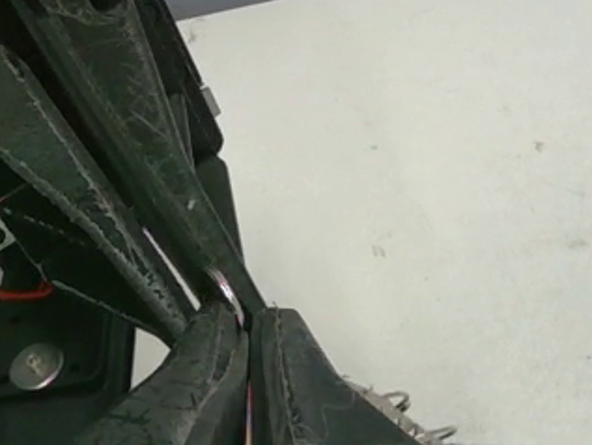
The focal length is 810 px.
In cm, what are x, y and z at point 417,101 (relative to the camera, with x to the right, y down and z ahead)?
(7.9, -7.9, 53.4)

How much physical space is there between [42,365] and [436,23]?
1.182 feet

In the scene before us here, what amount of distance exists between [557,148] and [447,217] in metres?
0.082

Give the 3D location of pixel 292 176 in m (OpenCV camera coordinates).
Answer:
(-0.003, -0.029, 0.507)

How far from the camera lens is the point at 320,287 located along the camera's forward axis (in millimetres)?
442

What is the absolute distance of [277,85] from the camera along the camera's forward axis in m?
0.576

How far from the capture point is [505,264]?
1.410ft

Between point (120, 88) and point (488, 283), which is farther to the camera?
point (488, 283)

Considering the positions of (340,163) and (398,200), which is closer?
(398,200)

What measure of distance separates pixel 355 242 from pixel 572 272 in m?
0.116

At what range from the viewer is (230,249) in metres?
0.158

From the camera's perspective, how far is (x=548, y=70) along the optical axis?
52.9 centimetres

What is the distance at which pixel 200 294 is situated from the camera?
0.507ft

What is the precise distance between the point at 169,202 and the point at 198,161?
0.059 meters

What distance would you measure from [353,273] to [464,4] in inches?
10.18

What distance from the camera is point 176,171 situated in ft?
0.520

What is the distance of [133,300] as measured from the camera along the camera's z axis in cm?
18.1

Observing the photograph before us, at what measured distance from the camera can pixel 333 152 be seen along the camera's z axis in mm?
515

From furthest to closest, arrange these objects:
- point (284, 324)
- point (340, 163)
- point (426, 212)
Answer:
point (340, 163), point (426, 212), point (284, 324)

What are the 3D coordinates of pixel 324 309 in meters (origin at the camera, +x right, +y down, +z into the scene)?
(0.014, 0.046, 0.431)

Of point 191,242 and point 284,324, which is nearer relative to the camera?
point 284,324

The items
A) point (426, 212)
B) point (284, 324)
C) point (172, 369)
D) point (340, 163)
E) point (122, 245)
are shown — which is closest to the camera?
point (172, 369)

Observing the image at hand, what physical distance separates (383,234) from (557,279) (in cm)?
9.6
